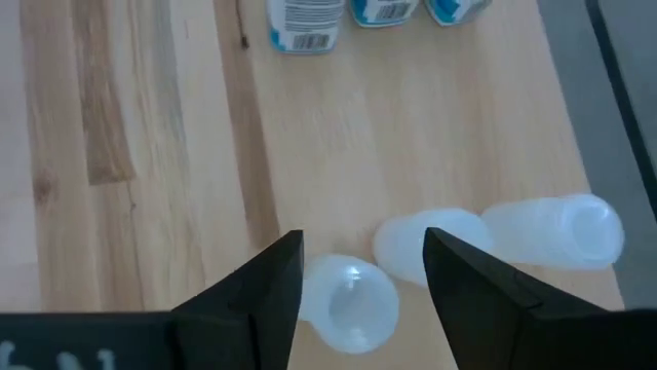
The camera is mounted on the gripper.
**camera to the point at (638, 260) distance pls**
45 inches.

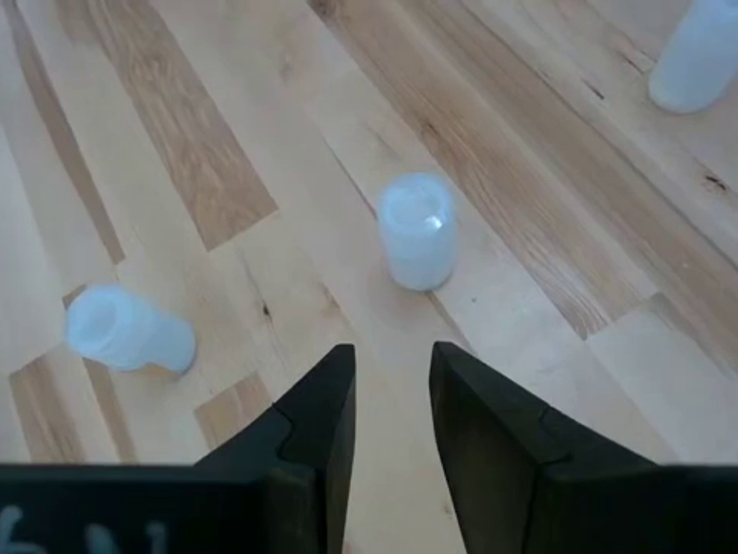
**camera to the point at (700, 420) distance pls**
9 inches.

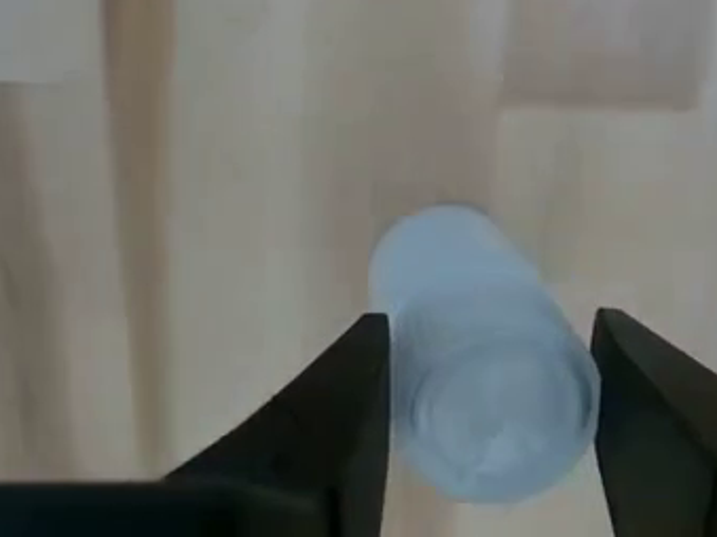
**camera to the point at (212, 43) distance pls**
6 inches.

